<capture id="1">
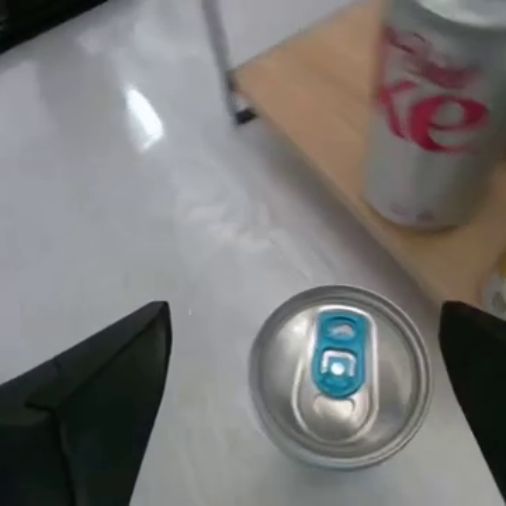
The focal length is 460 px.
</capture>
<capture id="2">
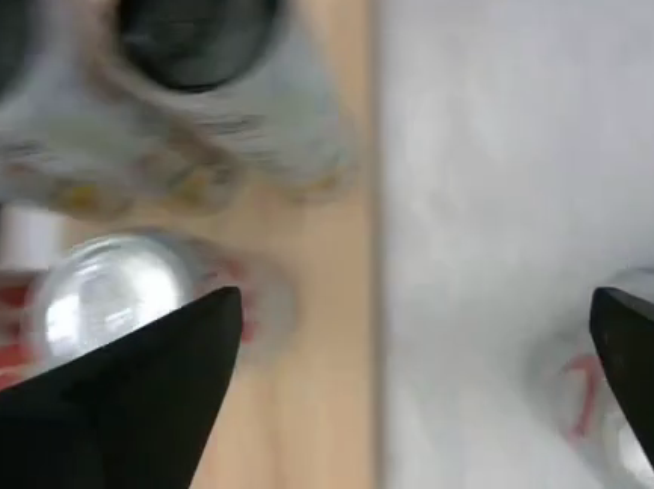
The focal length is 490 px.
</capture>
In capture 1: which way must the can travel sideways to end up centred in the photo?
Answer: left
